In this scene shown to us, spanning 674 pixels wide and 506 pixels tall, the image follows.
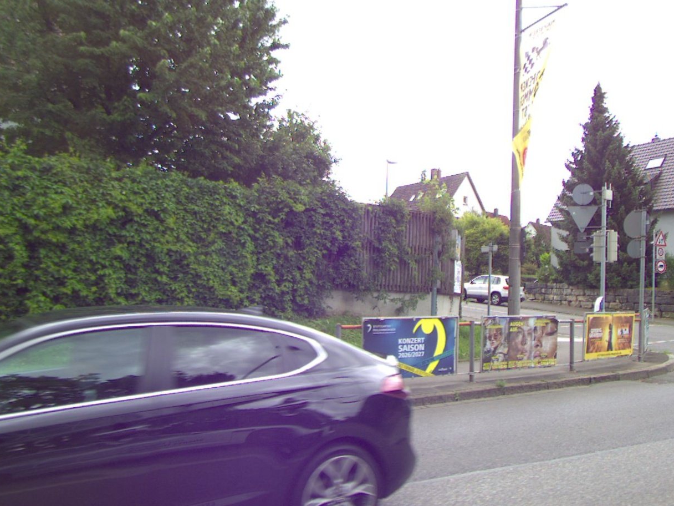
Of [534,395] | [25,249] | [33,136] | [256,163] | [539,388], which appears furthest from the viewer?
[256,163]

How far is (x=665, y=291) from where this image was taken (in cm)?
2811

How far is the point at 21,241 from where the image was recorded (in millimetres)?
9208

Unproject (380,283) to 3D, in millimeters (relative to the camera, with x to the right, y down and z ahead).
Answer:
(1079, 729, 13531)

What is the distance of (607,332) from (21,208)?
1115 cm

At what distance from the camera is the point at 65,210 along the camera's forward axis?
945cm

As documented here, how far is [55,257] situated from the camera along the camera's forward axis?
9.32m

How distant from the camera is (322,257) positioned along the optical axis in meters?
12.6

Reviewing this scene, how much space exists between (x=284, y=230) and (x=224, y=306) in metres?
2.19

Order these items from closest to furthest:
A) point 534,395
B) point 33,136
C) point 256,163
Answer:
point 534,395 → point 33,136 → point 256,163

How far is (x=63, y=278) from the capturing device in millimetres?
9332

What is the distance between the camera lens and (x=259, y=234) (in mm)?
11602

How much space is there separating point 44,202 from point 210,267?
307 cm

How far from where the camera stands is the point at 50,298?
934 centimetres

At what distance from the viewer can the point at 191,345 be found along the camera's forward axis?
3263 millimetres

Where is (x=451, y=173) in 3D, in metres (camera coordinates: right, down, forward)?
(12.78, -8.46, 61.73)

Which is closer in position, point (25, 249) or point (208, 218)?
point (25, 249)

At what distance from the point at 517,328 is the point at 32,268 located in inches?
331

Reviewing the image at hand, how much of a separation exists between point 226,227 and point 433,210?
5841 mm

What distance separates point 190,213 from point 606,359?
883 cm

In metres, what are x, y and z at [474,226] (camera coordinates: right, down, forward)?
(9.81, -1.83, 39.11)

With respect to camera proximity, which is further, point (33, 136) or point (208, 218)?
point (33, 136)

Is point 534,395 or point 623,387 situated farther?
point 623,387
